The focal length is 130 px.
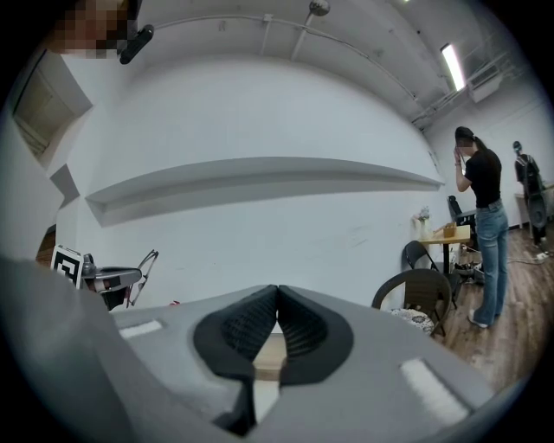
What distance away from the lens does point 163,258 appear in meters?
0.518

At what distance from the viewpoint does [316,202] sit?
2.590ft

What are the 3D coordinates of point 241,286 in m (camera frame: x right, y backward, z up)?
(-0.186, -0.596, -0.332)

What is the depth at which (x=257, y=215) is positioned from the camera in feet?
2.237

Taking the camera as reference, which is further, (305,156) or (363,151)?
(363,151)

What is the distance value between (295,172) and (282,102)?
50.5 cm

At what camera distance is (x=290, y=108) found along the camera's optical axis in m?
0.700

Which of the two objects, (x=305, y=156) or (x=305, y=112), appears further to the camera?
(x=305, y=112)

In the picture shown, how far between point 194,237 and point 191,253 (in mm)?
78

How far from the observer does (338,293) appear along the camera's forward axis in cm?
72.0

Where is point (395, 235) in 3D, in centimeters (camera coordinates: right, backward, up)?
(107.6, -96.4, -14.3)

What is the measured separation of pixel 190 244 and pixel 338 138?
108.7 cm

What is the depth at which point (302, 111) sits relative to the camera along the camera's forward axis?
0.722 meters

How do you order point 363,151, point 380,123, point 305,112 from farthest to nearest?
point 380,123 > point 363,151 > point 305,112

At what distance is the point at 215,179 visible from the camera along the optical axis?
655mm

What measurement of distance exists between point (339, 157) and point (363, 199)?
429mm

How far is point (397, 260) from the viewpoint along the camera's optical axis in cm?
92.8

